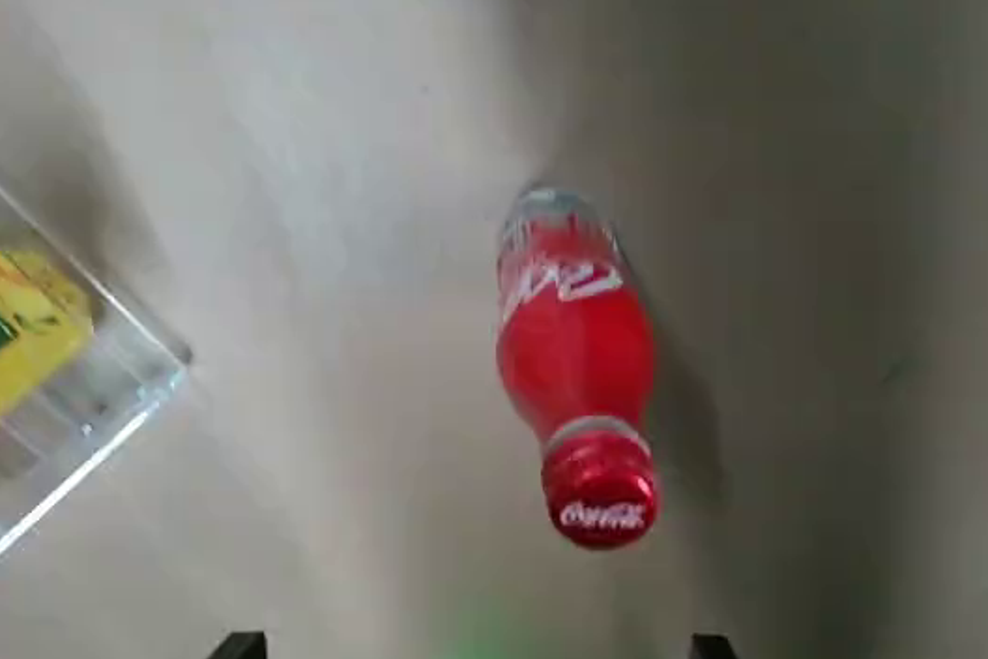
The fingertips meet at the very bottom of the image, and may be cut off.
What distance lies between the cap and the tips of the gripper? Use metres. 0.049
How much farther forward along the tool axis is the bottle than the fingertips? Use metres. 0.069
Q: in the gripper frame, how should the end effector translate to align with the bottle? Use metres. right: 0.023; up: 0.064
